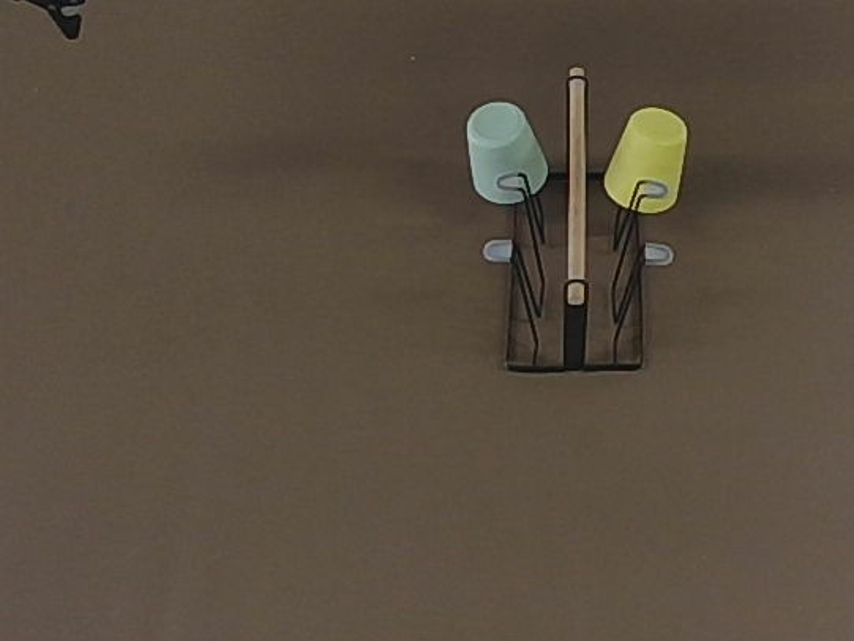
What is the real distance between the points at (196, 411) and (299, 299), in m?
0.143
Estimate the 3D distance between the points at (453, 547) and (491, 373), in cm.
16.5
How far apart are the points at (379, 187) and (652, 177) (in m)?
0.320
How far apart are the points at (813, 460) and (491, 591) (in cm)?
31.5
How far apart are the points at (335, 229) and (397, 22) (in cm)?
30.7
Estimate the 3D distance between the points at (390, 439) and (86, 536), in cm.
27.1
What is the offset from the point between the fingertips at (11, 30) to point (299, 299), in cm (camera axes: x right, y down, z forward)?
15.3, 23.6, 24.2
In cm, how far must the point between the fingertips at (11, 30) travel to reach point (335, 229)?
38.0
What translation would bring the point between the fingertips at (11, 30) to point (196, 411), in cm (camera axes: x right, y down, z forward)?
7.7, 33.3, 16.9
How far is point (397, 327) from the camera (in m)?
0.967
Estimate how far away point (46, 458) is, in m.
0.884
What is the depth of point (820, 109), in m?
1.141
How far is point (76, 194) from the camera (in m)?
1.051
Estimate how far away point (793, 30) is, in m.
1.216
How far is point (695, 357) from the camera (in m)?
0.953
